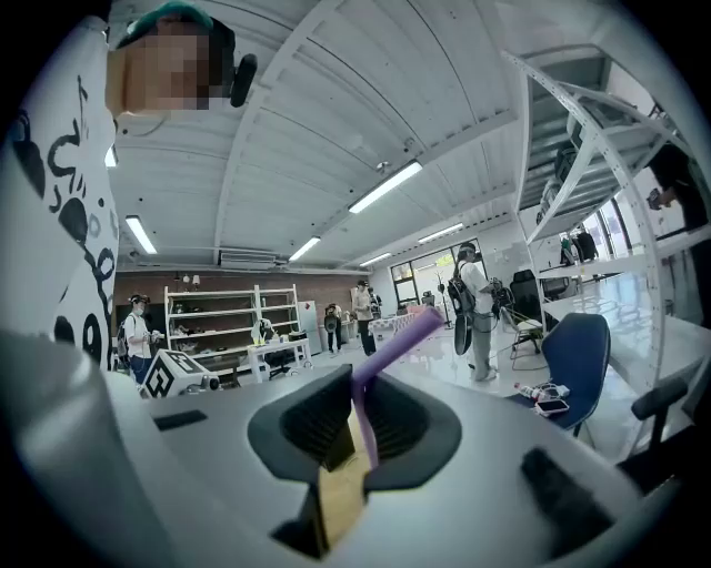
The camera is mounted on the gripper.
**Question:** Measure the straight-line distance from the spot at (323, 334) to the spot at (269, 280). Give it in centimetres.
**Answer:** about 223 centimetres

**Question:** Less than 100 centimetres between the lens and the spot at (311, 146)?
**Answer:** no

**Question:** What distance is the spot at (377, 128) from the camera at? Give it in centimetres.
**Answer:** about 151 centimetres

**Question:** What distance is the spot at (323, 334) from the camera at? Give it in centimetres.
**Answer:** about 482 centimetres

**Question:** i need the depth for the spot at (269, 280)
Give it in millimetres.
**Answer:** about 4426 millimetres

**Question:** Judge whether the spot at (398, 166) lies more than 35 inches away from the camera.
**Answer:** yes

